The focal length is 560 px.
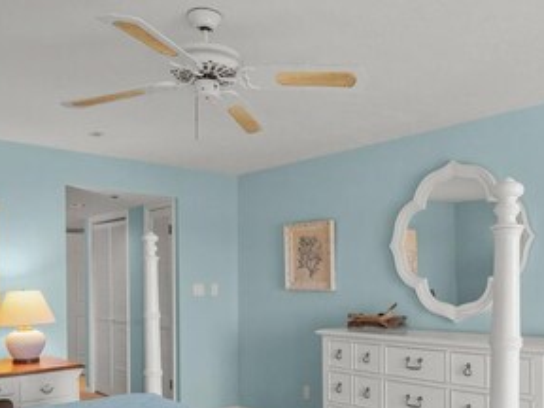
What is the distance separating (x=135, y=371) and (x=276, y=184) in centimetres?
241

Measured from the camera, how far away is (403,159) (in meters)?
4.06

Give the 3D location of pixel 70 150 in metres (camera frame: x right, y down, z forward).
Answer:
(-1.54, -0.39, 4.59)

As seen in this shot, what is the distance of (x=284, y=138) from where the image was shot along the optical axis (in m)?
4.16

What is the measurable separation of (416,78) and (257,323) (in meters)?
2.98

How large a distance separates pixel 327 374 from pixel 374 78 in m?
1.97

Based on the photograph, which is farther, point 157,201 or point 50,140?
point 157,201

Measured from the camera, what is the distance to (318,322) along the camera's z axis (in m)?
4.58

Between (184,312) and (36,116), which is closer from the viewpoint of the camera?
(36,116)

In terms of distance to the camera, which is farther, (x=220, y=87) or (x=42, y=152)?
(x=42, y=152)

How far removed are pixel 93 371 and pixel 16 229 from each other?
256 centimetres

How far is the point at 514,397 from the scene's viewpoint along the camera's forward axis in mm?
1706

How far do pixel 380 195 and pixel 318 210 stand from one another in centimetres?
65

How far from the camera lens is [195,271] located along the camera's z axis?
5178mm

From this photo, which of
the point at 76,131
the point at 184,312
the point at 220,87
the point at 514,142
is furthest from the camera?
the point at 184,312

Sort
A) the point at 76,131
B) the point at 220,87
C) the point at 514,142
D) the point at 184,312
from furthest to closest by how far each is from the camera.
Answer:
the point at 184,312
the point at 76,131
the point at 514,142
the point at 220,87

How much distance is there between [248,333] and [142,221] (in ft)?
5.10

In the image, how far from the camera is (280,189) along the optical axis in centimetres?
505

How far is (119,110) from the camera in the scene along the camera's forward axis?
353 cm

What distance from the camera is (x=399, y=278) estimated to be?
3.99m

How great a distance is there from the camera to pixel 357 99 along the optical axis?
3269 millimetres

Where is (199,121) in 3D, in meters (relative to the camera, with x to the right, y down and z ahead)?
(-0.45, -0.51, 3.75)

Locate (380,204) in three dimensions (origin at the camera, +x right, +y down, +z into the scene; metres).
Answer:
(0.83, 0.02, 4.20)
